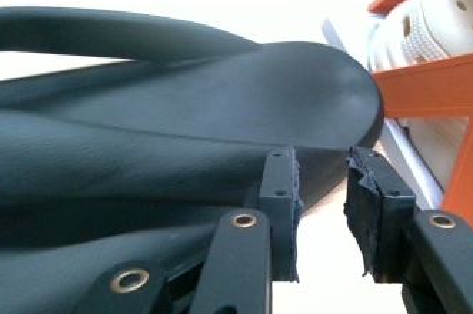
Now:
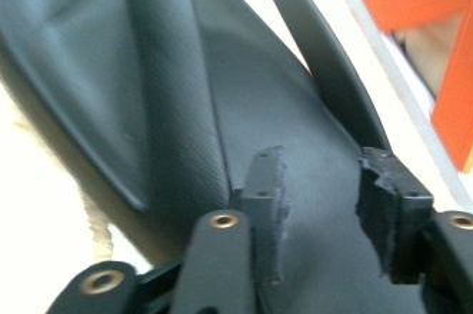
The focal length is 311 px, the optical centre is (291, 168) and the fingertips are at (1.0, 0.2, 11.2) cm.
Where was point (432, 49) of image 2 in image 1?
[438, 140]
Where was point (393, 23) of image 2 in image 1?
[396, 108]
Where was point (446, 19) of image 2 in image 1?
[452, 117]
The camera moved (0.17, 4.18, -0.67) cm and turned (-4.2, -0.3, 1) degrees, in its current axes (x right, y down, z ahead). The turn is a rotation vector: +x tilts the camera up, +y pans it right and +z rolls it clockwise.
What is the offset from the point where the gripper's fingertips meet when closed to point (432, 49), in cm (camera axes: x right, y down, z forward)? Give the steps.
Match in image 1: (438, 140)
Lens distortion: small
With the camera's turn undone = (438, 140) rotated by (4.2, 0.3, -1) degrees = (441, 114)
Shift in y = 114 − 49 = 65 px
Pixels from centre = 114 − 168 = -54 px
Depth = (focal length × move down − pixels from centre × move ahead) ÷ shift = (311 × 4.18 − (-54) × (-0.67)) ÷ 65 = (1299.98 − 36.18) ÷ 65 = 1263.8 ÷ 65 = 19.4 cm
Right of the camera = (x − centre x) × depth ÷ focal length = (432 − 291) × 19.4 ÷ 311 = 8.8 cm
Down from the camera = (y − centre y) × depth ÷ focal length = (49 − 168) × 19.4 ÷ 311 = -7.4 cm
From the fingertips = (right, down, depth) − fingertips = (8.8, -7.4, 19.4) − (1.0, 0.2, 11.2) = (7.8, -7.6, 8.2) cm
Between the fingers? no
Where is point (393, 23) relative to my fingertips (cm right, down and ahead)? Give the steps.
Match in image 1: (396, 108)
Lens distortion: small
With the camera's turn undone = (396, 108) rotated by (4.2, 0.3, -1) degrees = (398, 82)
Shift in y = 82 − 23 = 59 px
Pixels from centre = 82 − 168 = -86 px
Depth = (focal length × move down − pixels from centre × move ahead) ÷ shift = (311 × 4.18 − (-86) × (-0.67)) ÷ 59 = (1299.98 − 57.62) ÷ 59 = 1242.36 ÷ 59 = 21.1 cm
Right of the camera = (x − centre x) × depth ÷ focal length = (393 − 291) × 21.1 ÷ 311 = 6.9 cm
Down from the camera = (y − centre y) × depth ÷ focal length = (23 − 168) × 21.1 ÷ 311 = -9.8 cm
From the fingertips = (right, down, depth) − fingertips = (6.9, -9.8, 21.1) − (1.0, 0.2, 11.2) = (5.9, -10.0, 9.9) cm
Between the fingers? no
